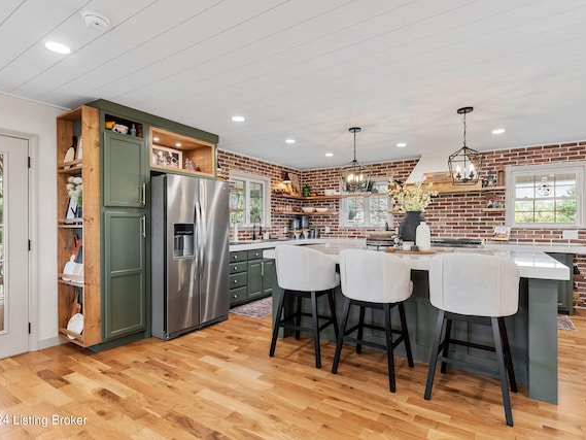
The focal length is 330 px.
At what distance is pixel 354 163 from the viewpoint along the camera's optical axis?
12.5 feet

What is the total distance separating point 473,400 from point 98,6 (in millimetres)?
3332

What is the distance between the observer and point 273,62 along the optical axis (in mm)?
2375

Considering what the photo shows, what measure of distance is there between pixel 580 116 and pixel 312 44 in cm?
329

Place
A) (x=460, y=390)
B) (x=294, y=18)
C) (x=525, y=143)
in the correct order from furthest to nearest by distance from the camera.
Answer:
1. (x=525, y=143)
2. (x=460, y=390)
3. (x=294, y=18)

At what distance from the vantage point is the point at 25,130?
3166mm

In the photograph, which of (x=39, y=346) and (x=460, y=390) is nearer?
(x=460, y=390)

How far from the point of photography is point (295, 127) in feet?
13.0

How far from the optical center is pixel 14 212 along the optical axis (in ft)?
10.2

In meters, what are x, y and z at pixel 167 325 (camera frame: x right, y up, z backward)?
(-1.32, -1.11, -3.47)

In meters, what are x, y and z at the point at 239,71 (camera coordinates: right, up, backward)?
(-0.41, 1.15, -2.53)

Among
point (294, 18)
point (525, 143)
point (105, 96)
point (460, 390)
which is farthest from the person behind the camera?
point (525, 143)

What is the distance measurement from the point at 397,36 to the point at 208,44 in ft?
3.95

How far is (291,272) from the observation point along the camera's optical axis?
2.88 metres

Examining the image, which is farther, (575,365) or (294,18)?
(575,365)

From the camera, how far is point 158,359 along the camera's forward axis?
9.91 ft

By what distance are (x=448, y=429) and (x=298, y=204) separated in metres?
5.46

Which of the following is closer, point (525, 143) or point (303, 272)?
point (303, 272)

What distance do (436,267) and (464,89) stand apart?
1632mm

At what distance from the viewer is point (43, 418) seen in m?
2.12

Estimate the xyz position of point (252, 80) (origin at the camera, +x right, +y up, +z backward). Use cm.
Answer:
(-33, 114, -270)

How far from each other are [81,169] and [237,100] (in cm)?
162

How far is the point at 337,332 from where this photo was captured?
3.10 meters
